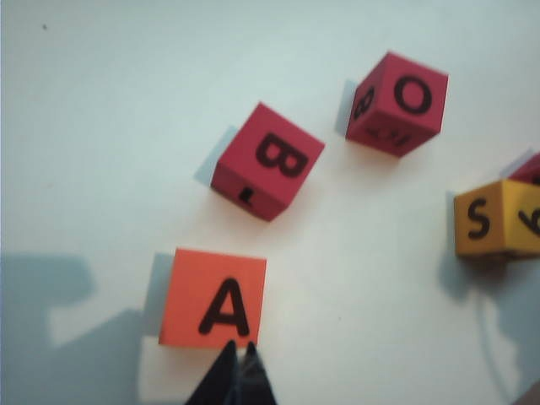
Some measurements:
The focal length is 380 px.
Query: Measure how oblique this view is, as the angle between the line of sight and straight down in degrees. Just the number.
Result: 19
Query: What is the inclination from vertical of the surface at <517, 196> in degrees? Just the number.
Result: 89
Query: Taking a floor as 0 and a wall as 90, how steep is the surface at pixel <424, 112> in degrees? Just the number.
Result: 1
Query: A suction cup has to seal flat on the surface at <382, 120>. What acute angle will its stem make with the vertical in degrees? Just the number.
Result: 89
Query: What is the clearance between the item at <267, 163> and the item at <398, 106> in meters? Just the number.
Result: 0.047
